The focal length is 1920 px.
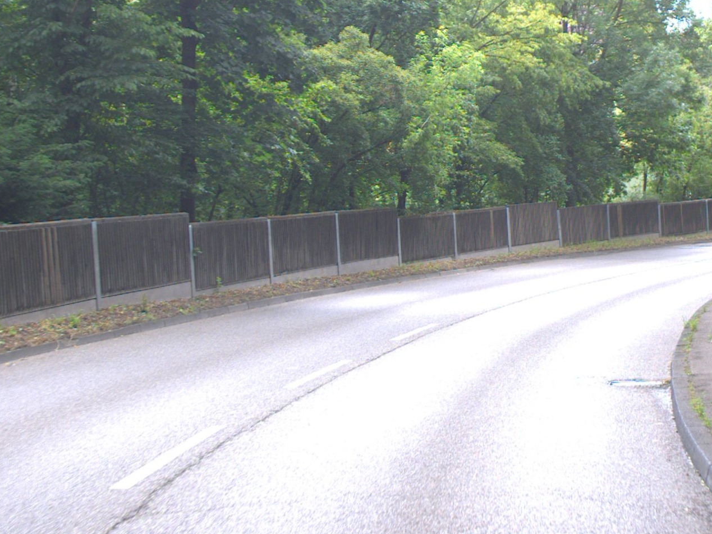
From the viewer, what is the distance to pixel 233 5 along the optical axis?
31048 mm

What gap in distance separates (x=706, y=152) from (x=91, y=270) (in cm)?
3877

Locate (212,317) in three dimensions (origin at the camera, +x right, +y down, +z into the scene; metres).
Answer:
(-1.94, 0.67, 26.12)

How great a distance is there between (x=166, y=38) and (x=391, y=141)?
14235mm

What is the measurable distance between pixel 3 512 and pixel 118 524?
724 millimetres

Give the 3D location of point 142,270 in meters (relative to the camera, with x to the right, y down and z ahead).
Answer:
(-2.77, 0.04, 25.02)

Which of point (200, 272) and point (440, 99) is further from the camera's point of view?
point (440, 99)

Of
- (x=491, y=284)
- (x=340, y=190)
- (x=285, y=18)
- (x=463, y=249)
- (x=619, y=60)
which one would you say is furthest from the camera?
(x=619, y=60)

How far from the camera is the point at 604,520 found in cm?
983

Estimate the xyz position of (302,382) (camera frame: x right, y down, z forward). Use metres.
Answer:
(-0.48, 1.02, 17.10)

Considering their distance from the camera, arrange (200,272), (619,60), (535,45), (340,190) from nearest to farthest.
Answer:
(200,272) → (340,190) → (535,45) → (619,60)

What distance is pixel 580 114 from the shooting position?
53.3m

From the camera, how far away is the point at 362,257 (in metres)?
35.8

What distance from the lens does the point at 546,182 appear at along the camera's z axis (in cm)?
5107

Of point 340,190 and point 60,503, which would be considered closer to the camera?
point 60,503

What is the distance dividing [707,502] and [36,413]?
6.04 meters

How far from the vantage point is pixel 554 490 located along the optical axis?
425 inches

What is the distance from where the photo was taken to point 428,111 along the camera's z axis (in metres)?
37.8

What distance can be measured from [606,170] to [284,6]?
28.3 metres

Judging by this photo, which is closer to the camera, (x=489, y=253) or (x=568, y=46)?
(x=489, y=253)

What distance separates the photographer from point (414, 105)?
38.1m

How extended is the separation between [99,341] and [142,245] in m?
3.63

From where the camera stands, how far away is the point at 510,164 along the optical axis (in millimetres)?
51329
